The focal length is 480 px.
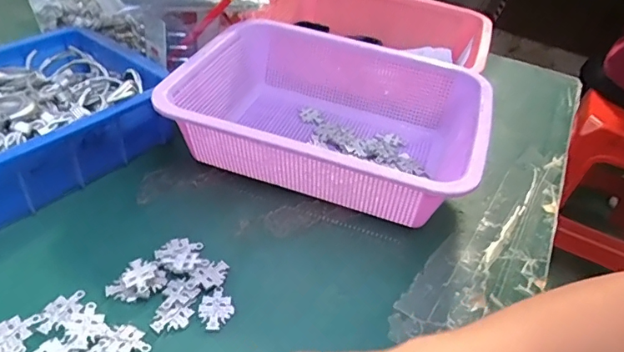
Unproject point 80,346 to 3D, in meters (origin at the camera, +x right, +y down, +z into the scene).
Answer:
(-0.156, 0.115, 0.322)

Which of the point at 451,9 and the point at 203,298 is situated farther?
the point at 451,9

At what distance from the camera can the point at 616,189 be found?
5.397 ft

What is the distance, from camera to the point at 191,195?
1.483ft

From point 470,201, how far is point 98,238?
357mm

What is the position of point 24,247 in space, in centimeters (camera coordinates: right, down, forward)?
(-23.6, 5.9, 39.2)

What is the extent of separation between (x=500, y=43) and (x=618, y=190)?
0.916 m

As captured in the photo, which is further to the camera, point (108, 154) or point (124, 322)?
point (108, 154)

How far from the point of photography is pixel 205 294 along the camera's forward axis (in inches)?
14.42

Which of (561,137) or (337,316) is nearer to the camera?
(337,316)

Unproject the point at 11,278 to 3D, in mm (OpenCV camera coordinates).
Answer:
(-232, 79, 369)

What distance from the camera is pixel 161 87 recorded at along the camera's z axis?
44.3 cm

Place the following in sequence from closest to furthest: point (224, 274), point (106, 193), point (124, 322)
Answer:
point (124, 322) < point (224, 274) < point (106, 193)

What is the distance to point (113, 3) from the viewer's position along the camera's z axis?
46.8 centimetres

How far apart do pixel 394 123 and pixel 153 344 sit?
36.5cm

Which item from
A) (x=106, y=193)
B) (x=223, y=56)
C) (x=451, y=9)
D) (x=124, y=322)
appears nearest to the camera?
(x=124, y=322)

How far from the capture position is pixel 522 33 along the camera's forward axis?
2014 mm

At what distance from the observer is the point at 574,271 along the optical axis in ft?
4.858

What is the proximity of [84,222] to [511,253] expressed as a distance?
0.383m

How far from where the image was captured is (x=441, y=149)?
1.659 feet

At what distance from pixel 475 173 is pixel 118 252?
0.979 feet

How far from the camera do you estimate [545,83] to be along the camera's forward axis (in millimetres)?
680
